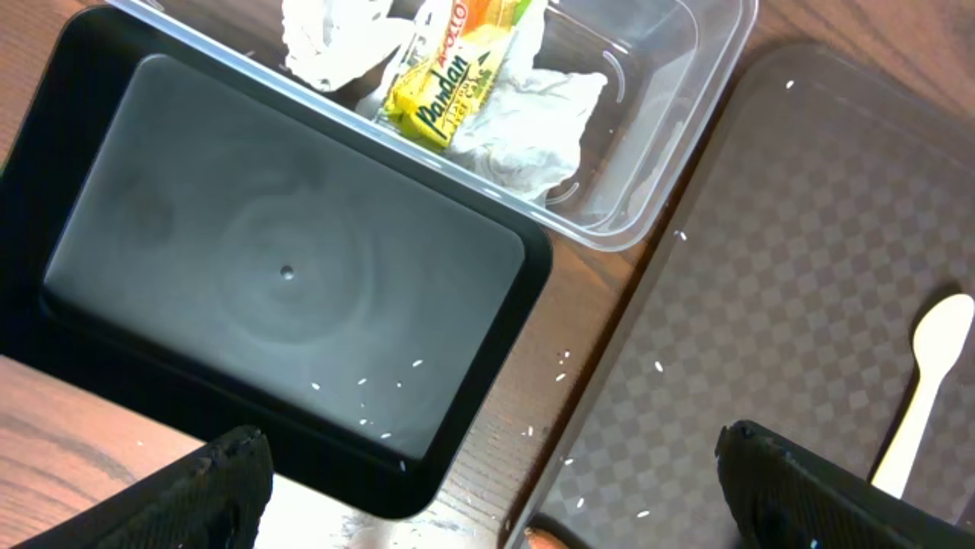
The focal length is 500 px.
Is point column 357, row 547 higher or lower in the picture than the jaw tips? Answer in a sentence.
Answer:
In the picture, point column 357, row 547 appears lower than the jaw tips.
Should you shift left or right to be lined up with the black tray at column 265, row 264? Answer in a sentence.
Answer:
Pretty sure it's left.
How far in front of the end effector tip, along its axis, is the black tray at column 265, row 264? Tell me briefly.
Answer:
Roughly 198 millimeters.
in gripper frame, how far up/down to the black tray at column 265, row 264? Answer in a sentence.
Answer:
It's 53 millimeters down.
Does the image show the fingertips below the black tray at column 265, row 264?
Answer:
Yes.
